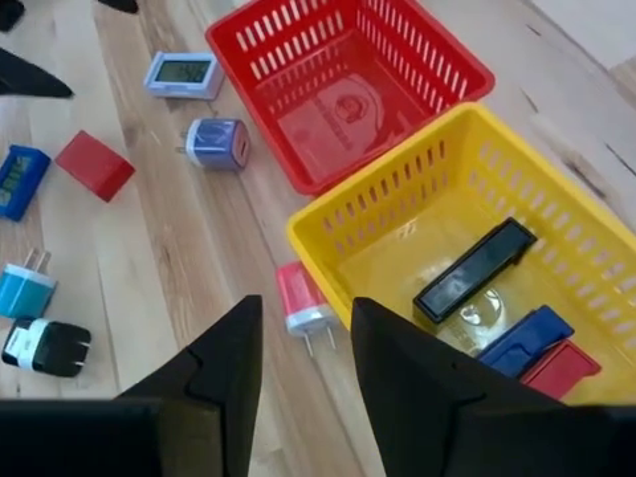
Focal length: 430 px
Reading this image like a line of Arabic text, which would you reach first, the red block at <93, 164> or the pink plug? The pink plug.
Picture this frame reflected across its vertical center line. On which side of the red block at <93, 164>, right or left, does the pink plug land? Left.
